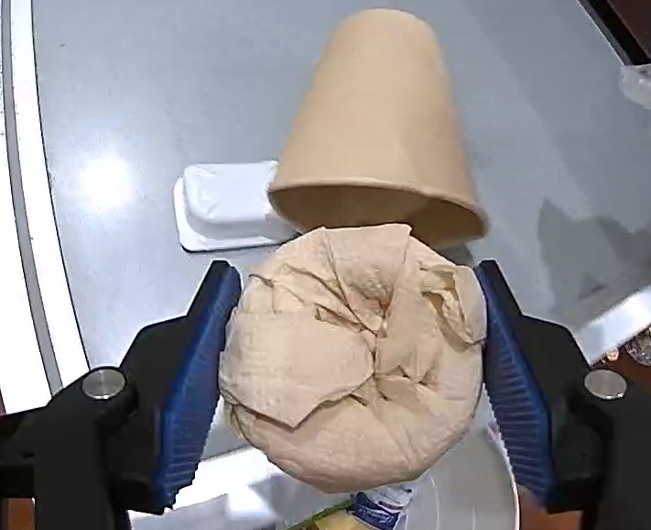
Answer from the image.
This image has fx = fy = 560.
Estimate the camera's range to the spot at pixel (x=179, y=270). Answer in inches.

That's 8.4 inches.

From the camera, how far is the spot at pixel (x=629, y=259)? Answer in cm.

Roughly 26.2 centimetres.

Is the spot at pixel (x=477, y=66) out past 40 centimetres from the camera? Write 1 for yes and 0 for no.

0

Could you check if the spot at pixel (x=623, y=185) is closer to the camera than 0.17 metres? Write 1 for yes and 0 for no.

0

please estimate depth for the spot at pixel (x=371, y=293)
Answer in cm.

The spot at pixel (x=371, y=293) sits about 10.8 centimetres away.

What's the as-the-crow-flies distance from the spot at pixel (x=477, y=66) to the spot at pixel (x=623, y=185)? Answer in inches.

Best guess: 4.2 inches.

